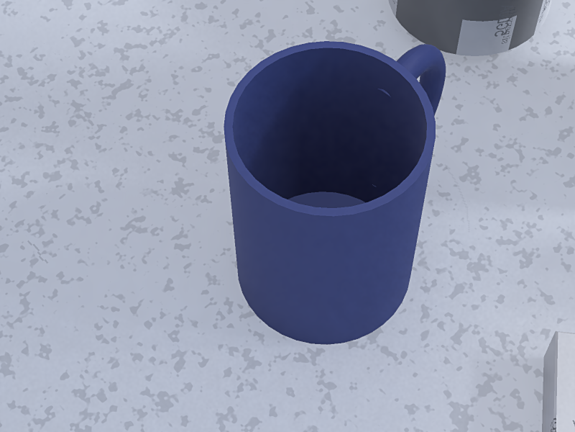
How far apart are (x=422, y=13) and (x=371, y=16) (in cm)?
3.7

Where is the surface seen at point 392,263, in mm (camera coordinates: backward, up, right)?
(-422, -17, 38)

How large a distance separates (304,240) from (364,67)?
0.069m

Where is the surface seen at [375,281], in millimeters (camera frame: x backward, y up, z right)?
(-426, -24, 32)

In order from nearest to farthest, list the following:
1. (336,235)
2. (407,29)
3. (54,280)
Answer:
(336,235) → (54,280) → (407,29)

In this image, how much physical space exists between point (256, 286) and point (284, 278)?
0.027 m

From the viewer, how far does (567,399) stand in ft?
1.390

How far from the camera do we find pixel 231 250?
0.485 metres

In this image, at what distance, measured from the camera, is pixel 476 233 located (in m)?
0.488

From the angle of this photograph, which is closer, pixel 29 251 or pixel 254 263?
pixel 254 263

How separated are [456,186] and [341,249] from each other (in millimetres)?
120

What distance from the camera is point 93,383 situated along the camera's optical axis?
1.496 feet

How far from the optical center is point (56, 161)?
0.508m

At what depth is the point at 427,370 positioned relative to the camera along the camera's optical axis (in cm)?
45.8

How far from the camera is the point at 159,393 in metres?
0.454

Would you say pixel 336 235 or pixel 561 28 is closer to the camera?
pixel 336 235

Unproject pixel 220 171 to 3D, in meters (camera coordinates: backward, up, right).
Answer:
(-0.505, 0.019, -0.029)

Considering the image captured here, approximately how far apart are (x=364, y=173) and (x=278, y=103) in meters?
0.060

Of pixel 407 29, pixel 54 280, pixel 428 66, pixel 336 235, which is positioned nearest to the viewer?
pixel 336 235

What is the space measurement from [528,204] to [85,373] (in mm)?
197

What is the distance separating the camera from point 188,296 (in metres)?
0.475

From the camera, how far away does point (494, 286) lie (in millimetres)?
476
